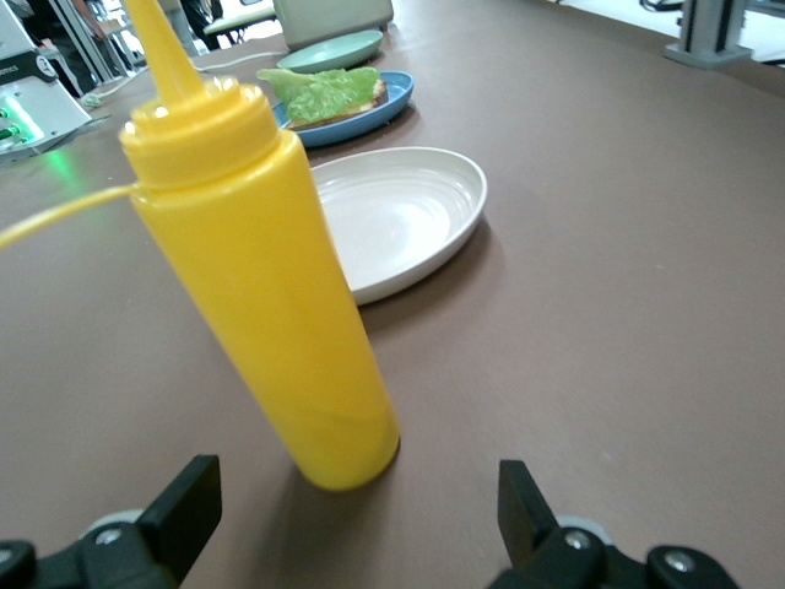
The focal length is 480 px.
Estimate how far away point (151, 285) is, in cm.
37.4
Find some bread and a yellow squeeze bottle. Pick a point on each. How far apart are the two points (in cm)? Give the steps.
Bread: at (380, 91), depth ≈ 56.0 cm
Yellow squeeze bottle: at (227, 199), depth ≈ 11.3 cm
Offset in the image plane ≈ 22.1 cm
Depth offset = 56.0 − 11.3 = 44.7 cm
Straight-line distance = √(offset in the image plane² + depth offset²) = √(22.1² + 44.7²) = 49.9 cm
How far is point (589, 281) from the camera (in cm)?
25.9
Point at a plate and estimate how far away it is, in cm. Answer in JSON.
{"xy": [401, 207], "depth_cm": 35.9}
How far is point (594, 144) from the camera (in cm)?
38.7
